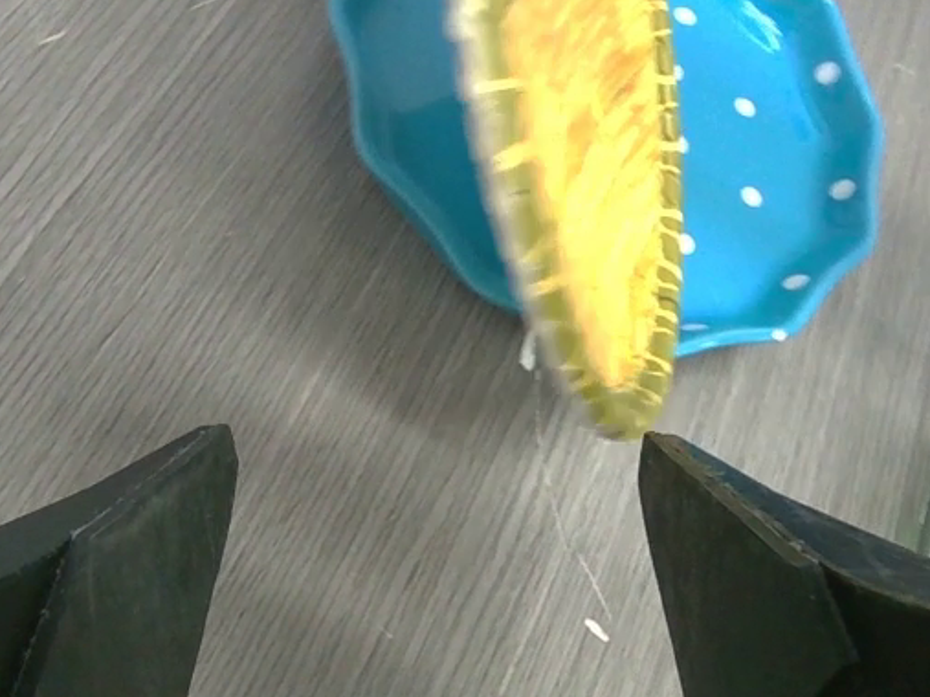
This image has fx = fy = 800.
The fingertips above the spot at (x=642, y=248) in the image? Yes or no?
no
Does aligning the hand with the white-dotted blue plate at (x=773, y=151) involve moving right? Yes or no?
yes
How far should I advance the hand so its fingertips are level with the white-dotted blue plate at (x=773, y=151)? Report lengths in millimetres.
157 mm
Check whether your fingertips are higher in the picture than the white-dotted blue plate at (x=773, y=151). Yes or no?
no
